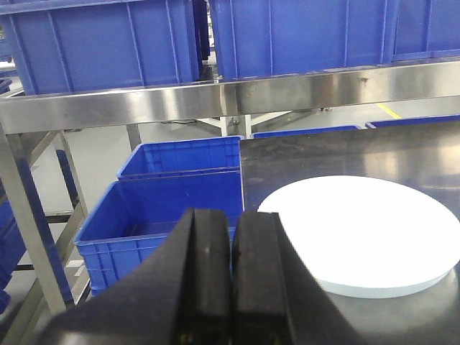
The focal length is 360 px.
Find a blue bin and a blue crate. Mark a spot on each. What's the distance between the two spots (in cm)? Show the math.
Blue bin: pixel (72, 46), depth ≈ 63.8 cm
Blue crate: pixel (270, 37), depth ≈ 64.2 cm
Gap in the image plane ≈ 35.3 cm
Depth gap = 64.2 - 63.8 = 0.4 cm
Straight-line distance = √(gap in the image plane² + depth gap²) = √(35.3² + 0.4²) = 35.3 cm
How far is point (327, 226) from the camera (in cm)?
36.6
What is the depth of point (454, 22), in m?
0.734
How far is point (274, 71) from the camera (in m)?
0.662
